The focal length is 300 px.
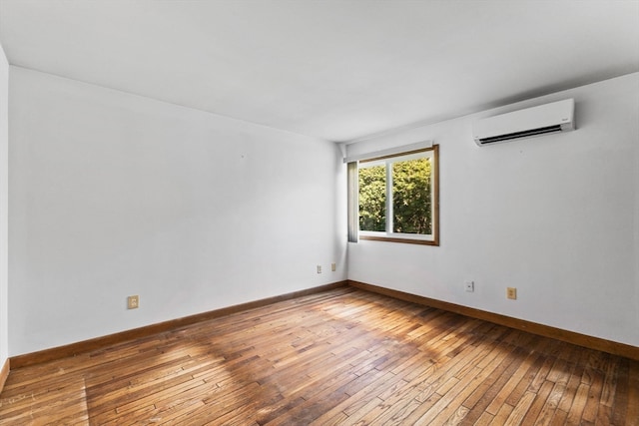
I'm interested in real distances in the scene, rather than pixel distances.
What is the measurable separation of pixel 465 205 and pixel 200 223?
3060 mm

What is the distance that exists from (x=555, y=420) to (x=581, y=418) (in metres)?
0.16

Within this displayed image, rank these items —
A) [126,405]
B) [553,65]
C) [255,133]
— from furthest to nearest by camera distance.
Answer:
1. [255,133]
2. [553,65]
3. [126,405]

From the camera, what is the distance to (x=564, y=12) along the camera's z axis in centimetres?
169

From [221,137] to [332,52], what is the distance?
1.86 meters

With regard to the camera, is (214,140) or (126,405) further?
(214,140)

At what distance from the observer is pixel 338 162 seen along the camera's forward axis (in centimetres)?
484

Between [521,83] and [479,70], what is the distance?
551 millimetres

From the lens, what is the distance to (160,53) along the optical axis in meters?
2.12

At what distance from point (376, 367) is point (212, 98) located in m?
2.86

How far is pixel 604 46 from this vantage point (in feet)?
6.71

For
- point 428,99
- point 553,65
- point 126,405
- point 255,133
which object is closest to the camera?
point 126,405

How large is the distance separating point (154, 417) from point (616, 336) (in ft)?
11.7

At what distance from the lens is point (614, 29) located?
1851mm

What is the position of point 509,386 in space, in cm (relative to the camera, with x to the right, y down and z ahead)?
(132, 120, 206)

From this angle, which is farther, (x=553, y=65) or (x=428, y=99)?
(x=428, y=99)

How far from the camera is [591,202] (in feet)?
8.66

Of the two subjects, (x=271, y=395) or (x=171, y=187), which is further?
(x=171, y=187)

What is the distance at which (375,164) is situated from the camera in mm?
4551

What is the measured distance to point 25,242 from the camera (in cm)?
234

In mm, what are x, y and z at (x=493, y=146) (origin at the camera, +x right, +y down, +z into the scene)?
(1909, -733, 3252)

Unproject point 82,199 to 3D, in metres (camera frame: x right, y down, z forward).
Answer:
(-2.07, -0.12, 2.59)

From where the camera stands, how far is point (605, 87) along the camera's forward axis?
258cm
